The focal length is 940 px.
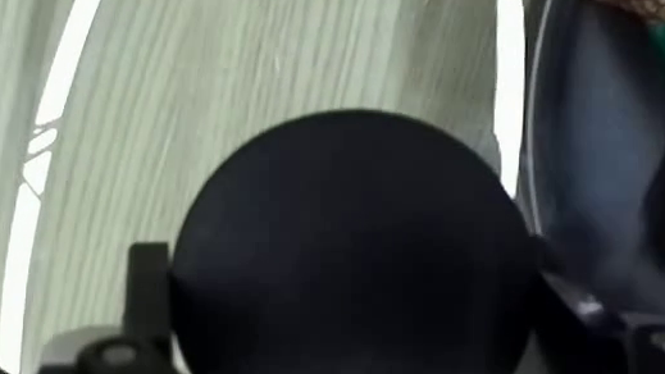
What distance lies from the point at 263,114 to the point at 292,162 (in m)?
0.178

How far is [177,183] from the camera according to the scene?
326 mm

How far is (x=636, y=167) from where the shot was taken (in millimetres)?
340

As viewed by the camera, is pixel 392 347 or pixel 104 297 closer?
pixel 392 347

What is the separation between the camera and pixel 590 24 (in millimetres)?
326

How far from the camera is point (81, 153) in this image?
32.0 cm

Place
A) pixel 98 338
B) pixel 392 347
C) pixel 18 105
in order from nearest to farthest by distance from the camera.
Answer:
pixel 98 338
pixel 392 347
pixel 18 105

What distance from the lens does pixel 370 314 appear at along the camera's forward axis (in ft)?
0.485

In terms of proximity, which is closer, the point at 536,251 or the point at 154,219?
the point at 536,251

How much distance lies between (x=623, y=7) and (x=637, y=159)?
2.03 inches

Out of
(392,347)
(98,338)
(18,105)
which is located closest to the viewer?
(98,338)

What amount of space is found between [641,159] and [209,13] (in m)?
0.153

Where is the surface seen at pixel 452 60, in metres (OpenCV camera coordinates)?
(0.039, -0.043, 0.330)

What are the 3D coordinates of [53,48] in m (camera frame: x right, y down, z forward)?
(-0.095, -0.048, 0.312)

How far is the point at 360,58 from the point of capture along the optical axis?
0.326m

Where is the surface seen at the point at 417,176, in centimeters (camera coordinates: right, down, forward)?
(1.3, -0.2, 15.1)

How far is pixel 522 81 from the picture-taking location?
0.335 metres

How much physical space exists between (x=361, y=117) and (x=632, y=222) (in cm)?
21.6

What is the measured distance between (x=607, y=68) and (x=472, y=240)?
0.645 feet

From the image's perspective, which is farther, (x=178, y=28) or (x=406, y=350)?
(x=178, y=28)

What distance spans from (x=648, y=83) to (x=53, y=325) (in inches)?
8.67

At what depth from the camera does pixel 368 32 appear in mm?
324

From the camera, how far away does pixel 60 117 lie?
31.6cm
